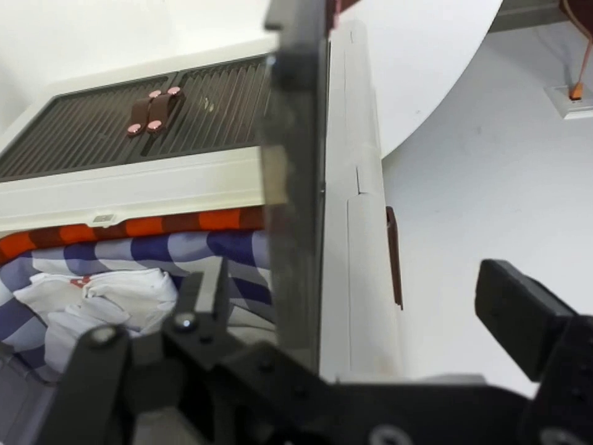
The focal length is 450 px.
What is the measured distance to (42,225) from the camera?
0.397 m

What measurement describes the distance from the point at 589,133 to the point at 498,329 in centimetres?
88.0

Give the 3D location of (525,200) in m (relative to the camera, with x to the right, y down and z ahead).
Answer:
(0.386, -0.037, 0.796)

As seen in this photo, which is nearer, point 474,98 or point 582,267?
point 582,267

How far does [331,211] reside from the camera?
1.069 ft

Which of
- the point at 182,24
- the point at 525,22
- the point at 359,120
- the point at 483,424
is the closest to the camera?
the point at 483,424

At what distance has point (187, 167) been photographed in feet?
1.305

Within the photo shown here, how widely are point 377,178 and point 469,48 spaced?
32.9cm

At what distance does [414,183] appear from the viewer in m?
0.889

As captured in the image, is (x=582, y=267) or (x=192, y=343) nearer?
(x=192, y=343)

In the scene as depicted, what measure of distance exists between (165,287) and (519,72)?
961 mm

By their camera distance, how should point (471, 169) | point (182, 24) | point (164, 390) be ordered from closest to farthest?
1. point (164, 390)
2. point (182, 24)
3. point (471, 169)

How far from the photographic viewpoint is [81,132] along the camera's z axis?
50.2cm

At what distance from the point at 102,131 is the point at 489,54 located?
980mm

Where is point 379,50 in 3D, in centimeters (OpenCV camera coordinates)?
(10.4, -21.7, 58.4)

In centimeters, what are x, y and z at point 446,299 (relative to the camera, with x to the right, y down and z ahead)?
(22.5, 11.6, 70.0)

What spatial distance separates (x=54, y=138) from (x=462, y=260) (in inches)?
24.08

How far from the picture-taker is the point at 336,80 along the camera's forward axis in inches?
18.06

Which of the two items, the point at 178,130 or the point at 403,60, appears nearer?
the point at 178,130

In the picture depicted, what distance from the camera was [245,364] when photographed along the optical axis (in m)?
0.093

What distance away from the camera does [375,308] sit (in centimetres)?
26.4

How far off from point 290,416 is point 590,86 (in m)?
1.103

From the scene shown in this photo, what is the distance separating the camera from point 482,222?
0.786 m
